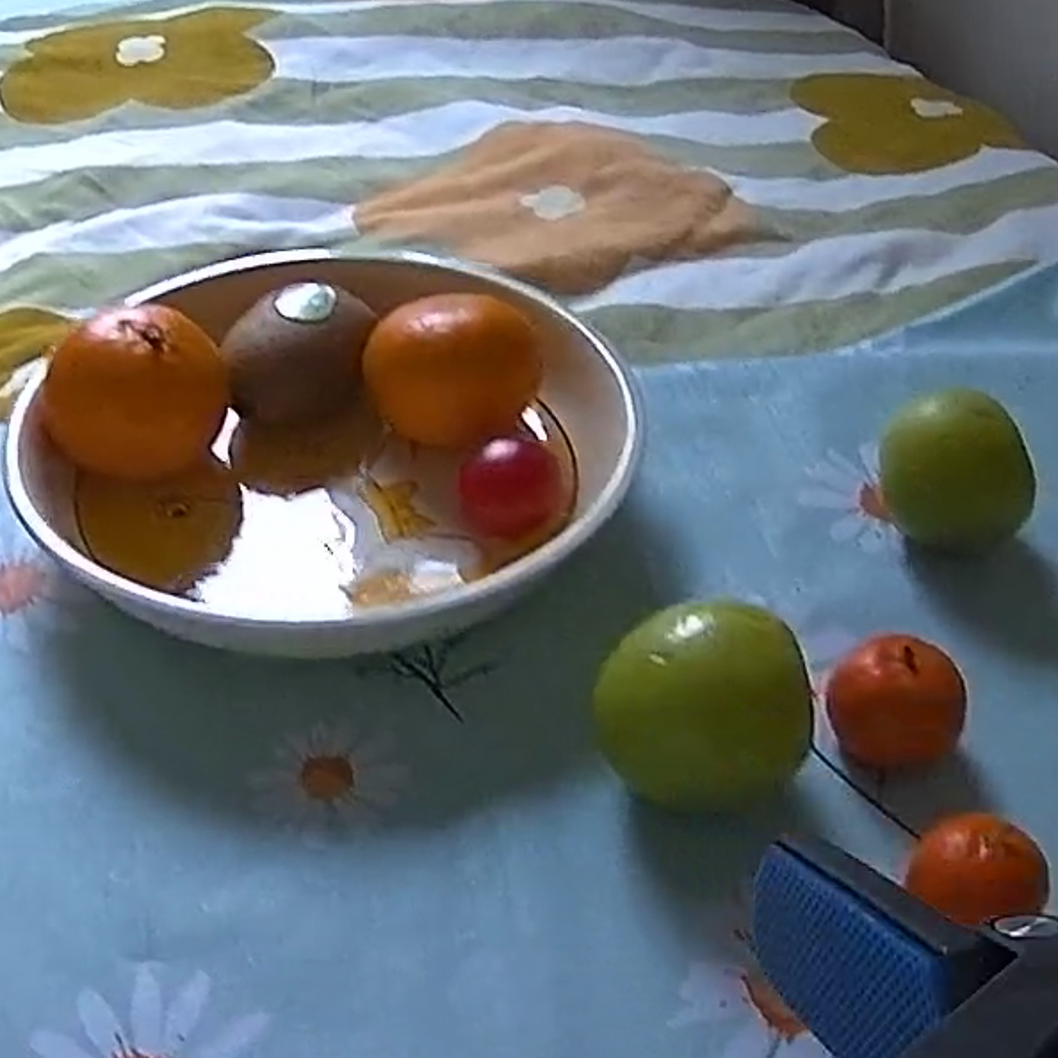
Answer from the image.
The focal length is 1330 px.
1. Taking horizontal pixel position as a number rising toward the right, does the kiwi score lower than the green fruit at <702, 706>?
yes
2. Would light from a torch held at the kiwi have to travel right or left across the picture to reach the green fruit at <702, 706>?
right
